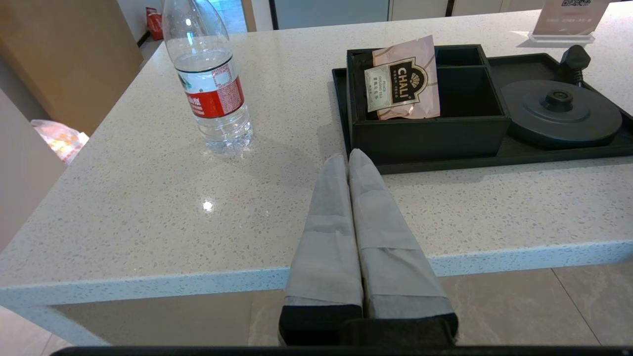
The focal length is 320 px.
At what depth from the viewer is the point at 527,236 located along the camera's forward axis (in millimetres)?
302

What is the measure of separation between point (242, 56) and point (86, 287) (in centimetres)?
47.8

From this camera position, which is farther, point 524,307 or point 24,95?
point 24,95

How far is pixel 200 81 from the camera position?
0.331 metres

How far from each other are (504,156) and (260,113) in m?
0.323

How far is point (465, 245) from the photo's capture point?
0.300 meters

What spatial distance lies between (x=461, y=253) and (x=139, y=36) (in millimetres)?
3504

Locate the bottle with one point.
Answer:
[209, 88]

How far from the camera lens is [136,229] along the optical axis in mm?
339

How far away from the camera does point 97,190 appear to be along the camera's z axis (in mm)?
384

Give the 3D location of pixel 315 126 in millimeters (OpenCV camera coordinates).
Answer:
(-1, -80, 443)

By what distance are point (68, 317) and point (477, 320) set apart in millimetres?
1194

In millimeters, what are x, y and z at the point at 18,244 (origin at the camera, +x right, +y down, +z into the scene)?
(-311, 62, 335)

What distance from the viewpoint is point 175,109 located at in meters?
0.500

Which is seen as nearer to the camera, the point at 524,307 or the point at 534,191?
the point at 534,191

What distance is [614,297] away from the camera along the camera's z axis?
1.160 meters

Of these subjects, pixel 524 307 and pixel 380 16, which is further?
pixel 380 16

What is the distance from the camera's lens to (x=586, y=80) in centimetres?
48.6
